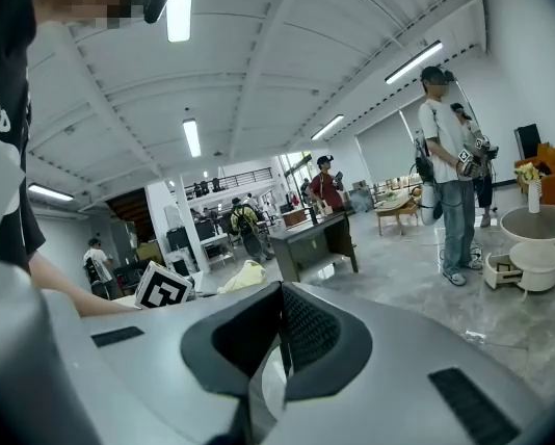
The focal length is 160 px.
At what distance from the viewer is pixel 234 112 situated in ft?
7.736

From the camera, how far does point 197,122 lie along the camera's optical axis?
227.7 cm

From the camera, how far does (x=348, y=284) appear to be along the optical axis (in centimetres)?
156.3

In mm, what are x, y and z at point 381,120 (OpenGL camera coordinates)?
(2798, 2703, -3189)

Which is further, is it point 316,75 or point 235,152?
point 235,152

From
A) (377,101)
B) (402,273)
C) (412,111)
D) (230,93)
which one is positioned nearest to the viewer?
(402,273)

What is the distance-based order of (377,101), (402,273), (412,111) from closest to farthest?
(402,273), (412,111), (377,101)

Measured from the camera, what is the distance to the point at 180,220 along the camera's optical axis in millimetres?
4768

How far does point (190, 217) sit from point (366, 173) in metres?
4.988

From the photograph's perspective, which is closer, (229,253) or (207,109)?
(207,109)

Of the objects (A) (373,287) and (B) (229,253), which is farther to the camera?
(B) (229,253)

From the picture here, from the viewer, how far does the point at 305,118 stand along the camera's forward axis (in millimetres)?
3205

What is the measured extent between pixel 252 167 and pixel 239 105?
2046mm

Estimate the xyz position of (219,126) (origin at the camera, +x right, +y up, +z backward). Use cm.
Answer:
(-113.5, 183.3, -261.8)

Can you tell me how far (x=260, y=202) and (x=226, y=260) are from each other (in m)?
1.815

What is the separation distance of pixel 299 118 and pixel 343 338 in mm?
3983

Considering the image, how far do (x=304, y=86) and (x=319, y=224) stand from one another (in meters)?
2.416

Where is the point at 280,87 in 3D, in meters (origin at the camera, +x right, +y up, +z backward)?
(0.023, 2.174, -2.027)

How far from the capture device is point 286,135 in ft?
12.873

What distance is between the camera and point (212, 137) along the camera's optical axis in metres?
2.935

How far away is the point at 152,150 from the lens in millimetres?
2482

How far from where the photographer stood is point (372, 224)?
3150mm

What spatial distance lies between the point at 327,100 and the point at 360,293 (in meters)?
3.513
